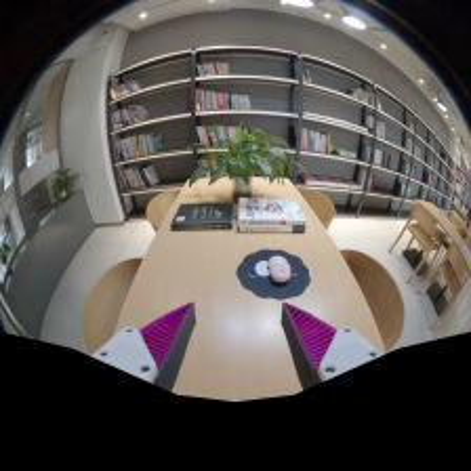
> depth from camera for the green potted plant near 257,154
666 millimeters
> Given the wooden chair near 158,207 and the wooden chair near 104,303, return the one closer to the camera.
The wooden chair near 104,303
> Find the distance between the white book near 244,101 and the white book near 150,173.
1451 millimeters
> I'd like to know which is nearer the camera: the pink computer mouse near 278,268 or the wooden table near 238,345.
The wooden table
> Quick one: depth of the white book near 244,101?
1636 millimeters
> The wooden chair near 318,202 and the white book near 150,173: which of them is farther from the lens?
The white book
